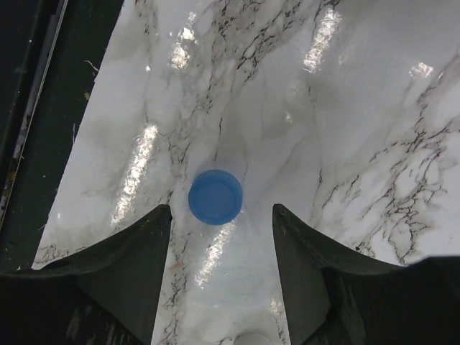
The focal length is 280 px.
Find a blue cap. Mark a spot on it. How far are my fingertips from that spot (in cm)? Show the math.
Where the fingertips would meet: pixel (220, 211), depth ~ 14.9 cm
Blue cap: pixel (216, 196), depth ~ 16.5 cm
Forward = object depth - fingertip depth = 16.5 - 14.9 = 1.6 cm
Right of the fingertips ~ -0.3 cm
Down from the fingertips ~ -0.6 cm
Distance = sqrt(forward**2 + right**2 + down**2) = sqrt(1.6**2 + (-0.3)**2 + (-0.6)**2) = 1.7 cm
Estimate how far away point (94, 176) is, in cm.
17.7
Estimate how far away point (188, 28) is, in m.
0.15
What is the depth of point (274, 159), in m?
0.17
